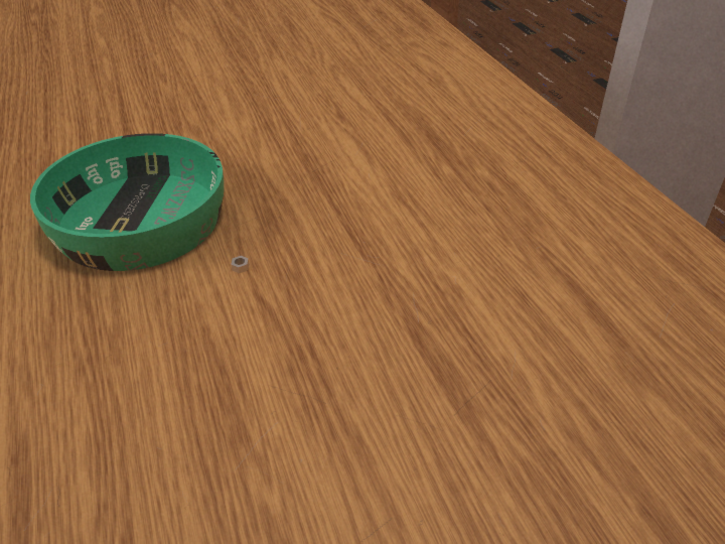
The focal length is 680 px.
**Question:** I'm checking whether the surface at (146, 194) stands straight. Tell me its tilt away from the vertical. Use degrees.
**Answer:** 90 deg

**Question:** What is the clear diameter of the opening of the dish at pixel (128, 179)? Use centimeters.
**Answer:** 11.2cm

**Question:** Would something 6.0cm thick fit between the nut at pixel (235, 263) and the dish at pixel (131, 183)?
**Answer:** nope

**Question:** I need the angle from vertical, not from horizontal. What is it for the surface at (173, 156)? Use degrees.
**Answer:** 10 deg

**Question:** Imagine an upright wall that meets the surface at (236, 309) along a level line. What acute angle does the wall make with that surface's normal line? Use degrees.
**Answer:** 0 deg

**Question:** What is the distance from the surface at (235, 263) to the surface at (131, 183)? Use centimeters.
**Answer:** 12.4cm

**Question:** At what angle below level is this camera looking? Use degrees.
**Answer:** 41 deg

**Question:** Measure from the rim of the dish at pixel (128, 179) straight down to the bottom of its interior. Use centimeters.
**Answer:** 2.9cm

